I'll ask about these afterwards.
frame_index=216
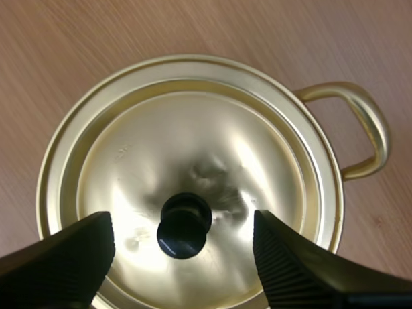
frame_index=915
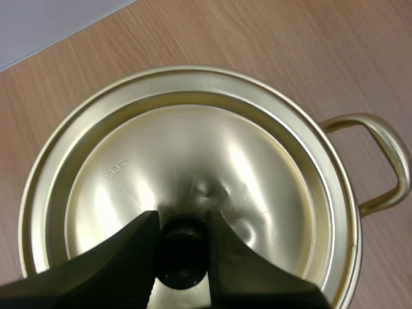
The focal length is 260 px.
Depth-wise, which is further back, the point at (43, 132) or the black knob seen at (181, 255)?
The point at (43, 132).
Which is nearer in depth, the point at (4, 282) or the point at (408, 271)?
The point at (408, 271).
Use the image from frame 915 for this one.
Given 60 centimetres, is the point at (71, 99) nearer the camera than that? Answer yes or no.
Yes.
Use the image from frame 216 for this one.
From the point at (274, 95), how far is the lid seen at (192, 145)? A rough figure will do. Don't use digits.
Five centimetres.
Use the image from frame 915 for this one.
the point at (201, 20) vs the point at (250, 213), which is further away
The point at (201, 20).
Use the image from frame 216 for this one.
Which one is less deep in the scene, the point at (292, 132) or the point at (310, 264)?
The point at (310, 264).
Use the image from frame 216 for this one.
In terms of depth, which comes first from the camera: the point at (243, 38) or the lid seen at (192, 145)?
The lid seen at (192, 145).
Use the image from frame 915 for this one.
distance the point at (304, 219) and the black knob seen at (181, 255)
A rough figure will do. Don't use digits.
Seven centimetres.
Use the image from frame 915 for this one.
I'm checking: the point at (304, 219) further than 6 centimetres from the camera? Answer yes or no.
Yes.
